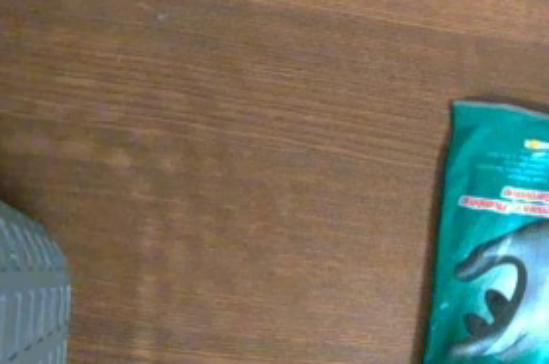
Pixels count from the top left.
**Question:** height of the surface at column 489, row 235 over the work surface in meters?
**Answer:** 0.017 m

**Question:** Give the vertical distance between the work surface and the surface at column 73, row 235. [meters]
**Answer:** 0.000 m

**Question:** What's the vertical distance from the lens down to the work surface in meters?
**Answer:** 0.439 m

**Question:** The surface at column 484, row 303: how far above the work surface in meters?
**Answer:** 0.016 m

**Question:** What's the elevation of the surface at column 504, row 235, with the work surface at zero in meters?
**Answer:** 0.019 m

